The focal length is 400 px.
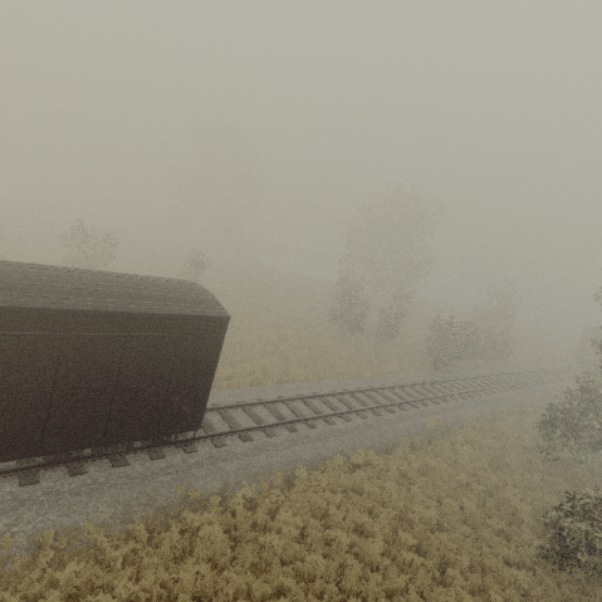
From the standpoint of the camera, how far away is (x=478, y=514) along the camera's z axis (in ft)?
46.0

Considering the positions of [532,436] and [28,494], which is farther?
[532,436]

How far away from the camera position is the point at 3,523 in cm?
979

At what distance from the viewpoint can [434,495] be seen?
15245 mm

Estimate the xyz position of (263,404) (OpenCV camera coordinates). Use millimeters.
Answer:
(-1504, 4264, 17338)

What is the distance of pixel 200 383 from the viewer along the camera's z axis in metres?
12.1

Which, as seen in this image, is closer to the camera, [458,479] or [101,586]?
[101,586]

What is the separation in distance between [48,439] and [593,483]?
896 inches

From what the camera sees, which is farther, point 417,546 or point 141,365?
point 417,546

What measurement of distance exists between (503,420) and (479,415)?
4.54 ft

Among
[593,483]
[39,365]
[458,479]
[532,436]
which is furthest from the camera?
[532,436]

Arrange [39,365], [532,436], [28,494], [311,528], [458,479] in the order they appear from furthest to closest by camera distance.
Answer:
[532,436]
[458,479]
[311,528]
[28,494]
[39,365]

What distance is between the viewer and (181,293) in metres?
12.0

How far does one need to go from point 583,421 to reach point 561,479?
10.1ft

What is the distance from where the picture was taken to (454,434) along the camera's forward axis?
20023 mm

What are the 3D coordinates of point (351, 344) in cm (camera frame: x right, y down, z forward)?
(386, 323, 3016)

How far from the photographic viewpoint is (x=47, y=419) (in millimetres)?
9856
